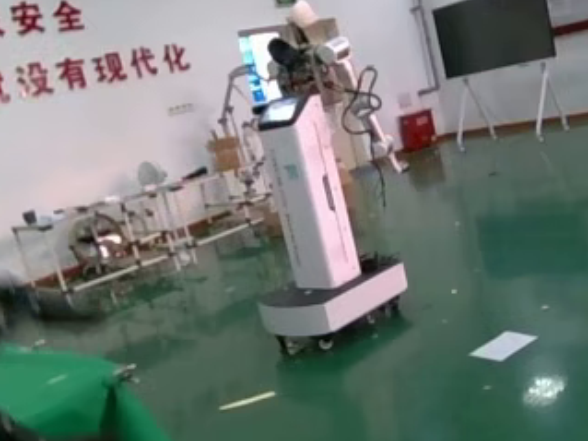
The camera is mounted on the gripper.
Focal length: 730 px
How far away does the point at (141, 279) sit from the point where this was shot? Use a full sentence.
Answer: Measured from the camera, the point at (141, 279) is 6.19 m away.
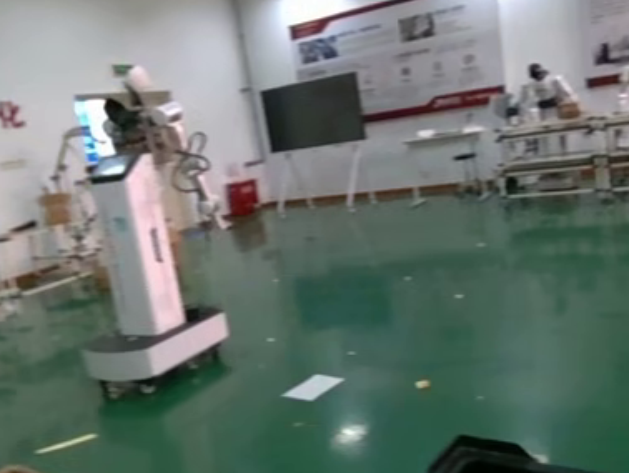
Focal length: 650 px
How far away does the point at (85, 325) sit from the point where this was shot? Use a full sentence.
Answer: Measured from the camera, the point at (85, 325) is 4.93 m away.
